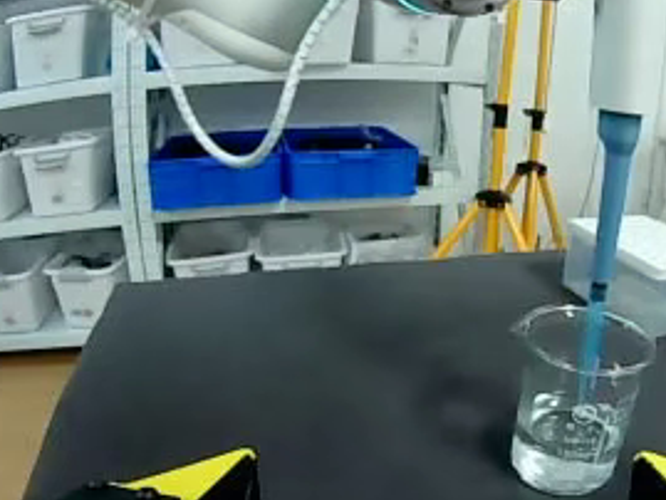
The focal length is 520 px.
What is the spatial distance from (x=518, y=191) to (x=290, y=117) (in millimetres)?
1033

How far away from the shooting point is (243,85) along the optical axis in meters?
2.040

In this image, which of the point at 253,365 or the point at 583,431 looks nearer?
the point at 583,431

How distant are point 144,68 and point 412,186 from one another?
94.0 centimetres

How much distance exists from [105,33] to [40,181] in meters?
0.538

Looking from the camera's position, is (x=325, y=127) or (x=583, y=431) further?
(x=325, y=127)

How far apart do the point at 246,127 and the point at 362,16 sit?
757mm

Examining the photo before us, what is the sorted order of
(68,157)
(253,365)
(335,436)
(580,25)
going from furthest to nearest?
(580,25)
(68,157)
(253,365)
(335,436)

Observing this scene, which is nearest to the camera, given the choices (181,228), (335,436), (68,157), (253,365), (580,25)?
(335,436)

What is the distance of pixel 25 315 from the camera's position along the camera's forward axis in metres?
1.668

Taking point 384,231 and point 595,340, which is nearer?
point 595,340

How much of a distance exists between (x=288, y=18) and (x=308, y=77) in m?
1.198

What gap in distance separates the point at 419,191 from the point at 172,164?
2.693ft

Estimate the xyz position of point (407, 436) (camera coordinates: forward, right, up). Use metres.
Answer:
(0.282, 0.039, -0.106)

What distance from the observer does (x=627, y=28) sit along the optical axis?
168 mm

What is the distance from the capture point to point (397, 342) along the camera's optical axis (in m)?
0.381

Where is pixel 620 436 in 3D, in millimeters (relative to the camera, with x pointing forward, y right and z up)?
(213, 135, -91)

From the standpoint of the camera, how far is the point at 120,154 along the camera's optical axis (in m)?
1.529

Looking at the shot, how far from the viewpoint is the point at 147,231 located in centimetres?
162.2

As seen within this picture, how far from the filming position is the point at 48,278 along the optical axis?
175.1 centimetres

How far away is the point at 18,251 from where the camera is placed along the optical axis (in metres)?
1.808

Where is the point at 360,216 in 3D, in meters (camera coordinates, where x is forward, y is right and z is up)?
(2.111, 0.108, 0.135)

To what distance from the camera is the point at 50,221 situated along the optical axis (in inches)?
60.76
